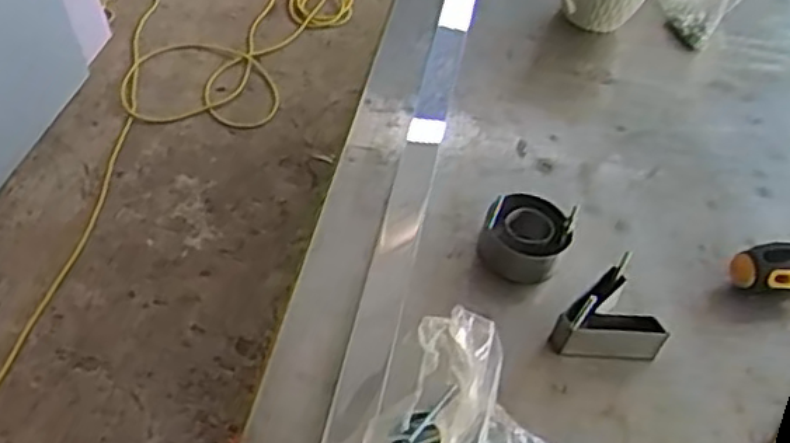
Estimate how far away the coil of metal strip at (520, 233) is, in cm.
54.8
